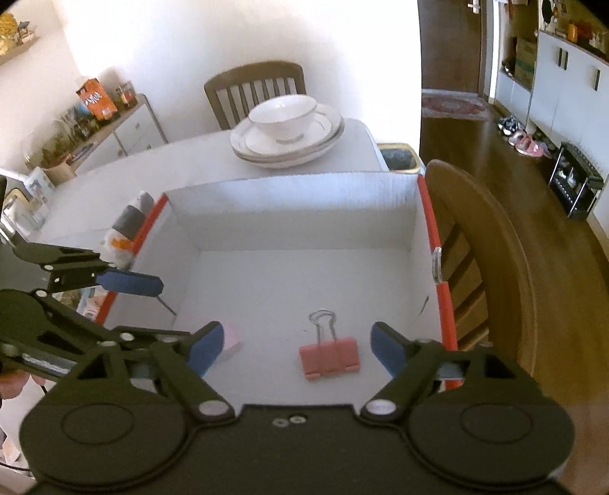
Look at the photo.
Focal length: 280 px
The white cardboard box located at (289, 198) lies at roughly 11.0 inches from the camera.
Out of the pink binder clip located at (329, 360) and pixel (171, 298), the one further from the camera is pixel (171, 298).
Given pixel (330, 225) and pixel (404, 196), the farther one from the lens is pixel (330, 225).
In terms of distance to the camera, between pixel (187, 97) and pixel (297, 122) the larger belongs to pixel (187, 97).
Along the camera's viewing axis, pixel (445, 69) is 77.6 inches out.
In camera coordinates, pixel (284, 54) has a depth of 36.8 inches.
